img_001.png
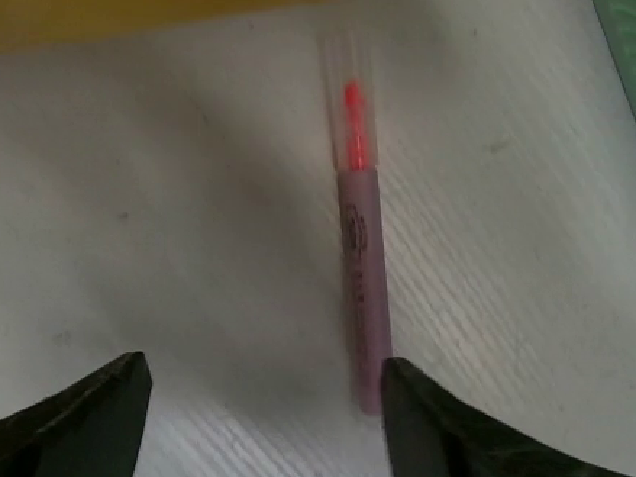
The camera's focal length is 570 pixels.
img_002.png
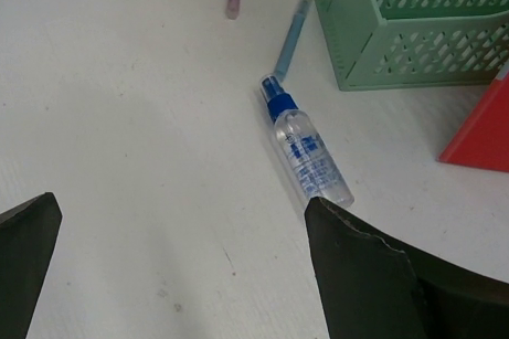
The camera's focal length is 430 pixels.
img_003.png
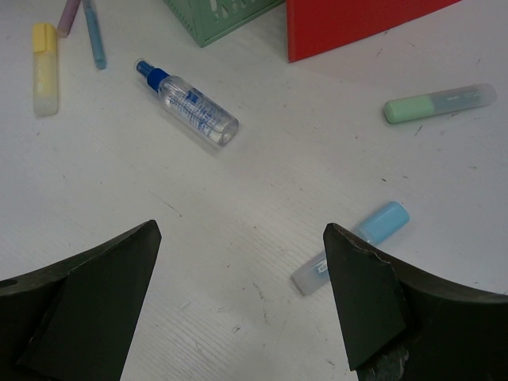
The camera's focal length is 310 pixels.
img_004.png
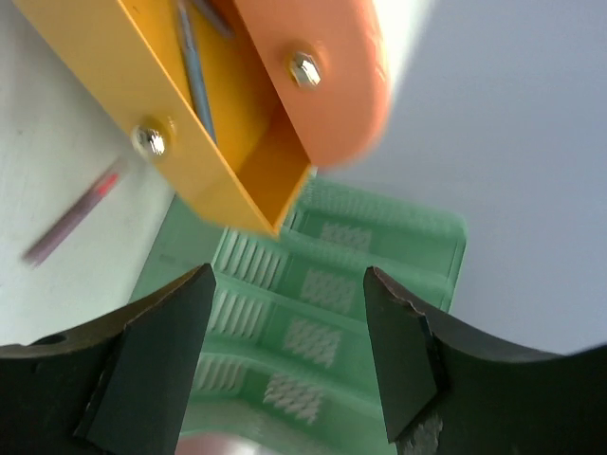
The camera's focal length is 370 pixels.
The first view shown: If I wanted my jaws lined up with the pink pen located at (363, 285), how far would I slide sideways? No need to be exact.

30 mm to the right, roughly.

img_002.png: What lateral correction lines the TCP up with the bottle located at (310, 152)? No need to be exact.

Probably 93 mm to the right.

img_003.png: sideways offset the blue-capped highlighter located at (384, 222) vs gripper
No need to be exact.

Should be 122 mm to the right.

